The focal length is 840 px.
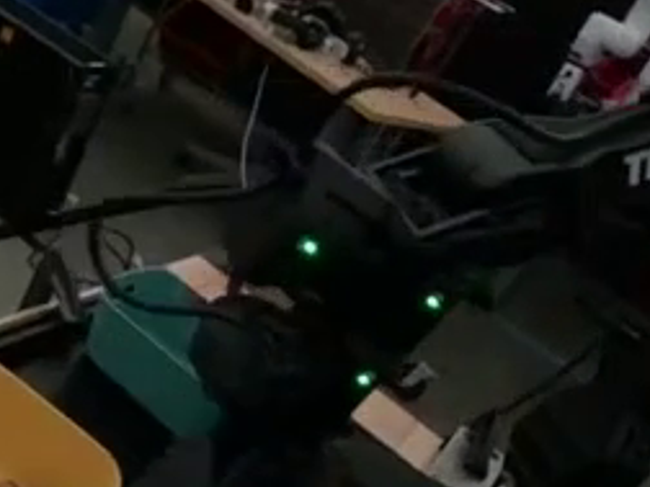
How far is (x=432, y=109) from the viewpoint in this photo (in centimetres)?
281.2

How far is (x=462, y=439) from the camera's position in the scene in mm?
775

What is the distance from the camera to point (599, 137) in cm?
46.4

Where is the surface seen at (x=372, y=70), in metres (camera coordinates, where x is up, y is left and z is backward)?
(0.562, -0.141, -2.880)

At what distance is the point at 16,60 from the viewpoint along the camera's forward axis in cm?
235.6

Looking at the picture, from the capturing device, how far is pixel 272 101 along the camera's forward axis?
10.382ft

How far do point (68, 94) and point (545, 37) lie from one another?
2.057 metres

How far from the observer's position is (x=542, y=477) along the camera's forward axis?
598 millimetres

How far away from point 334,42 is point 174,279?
84.27 inches

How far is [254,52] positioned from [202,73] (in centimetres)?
43.5

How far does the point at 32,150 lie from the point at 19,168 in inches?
3.01

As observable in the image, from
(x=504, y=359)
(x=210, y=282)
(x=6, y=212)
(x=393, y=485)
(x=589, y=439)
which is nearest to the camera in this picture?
(x=393, y=485)

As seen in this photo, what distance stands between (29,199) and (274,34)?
0.891 metres

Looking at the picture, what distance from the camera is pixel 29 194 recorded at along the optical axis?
2.442 m

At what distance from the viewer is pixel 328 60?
2680mm

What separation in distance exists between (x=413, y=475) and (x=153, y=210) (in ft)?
9.569

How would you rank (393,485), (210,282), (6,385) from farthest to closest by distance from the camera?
(210,282), (6,385), (393,485)

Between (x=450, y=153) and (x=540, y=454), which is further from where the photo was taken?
(x=540, y=454)

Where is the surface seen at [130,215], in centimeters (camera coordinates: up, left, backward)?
(9.8, 67.1, -282.5)

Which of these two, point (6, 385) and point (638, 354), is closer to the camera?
point (6, 385)

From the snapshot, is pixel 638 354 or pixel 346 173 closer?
pixel 346 173

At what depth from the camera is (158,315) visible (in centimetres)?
68.0

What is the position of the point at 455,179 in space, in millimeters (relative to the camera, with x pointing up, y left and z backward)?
(32, -64, -449)
